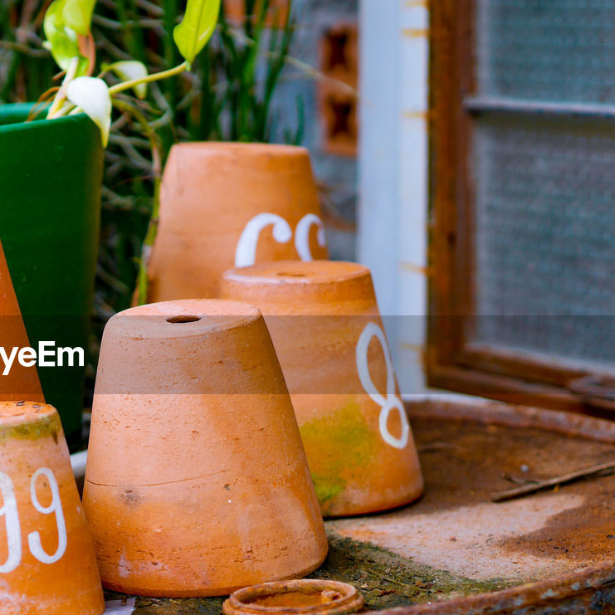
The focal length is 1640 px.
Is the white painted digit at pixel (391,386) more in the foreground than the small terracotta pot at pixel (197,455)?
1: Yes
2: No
2

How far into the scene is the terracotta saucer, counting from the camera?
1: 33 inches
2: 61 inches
1

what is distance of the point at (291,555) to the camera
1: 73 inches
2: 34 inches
2

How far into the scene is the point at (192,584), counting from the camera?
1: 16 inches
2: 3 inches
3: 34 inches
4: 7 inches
3

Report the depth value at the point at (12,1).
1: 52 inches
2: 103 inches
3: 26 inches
1

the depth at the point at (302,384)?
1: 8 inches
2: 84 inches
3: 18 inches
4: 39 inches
4

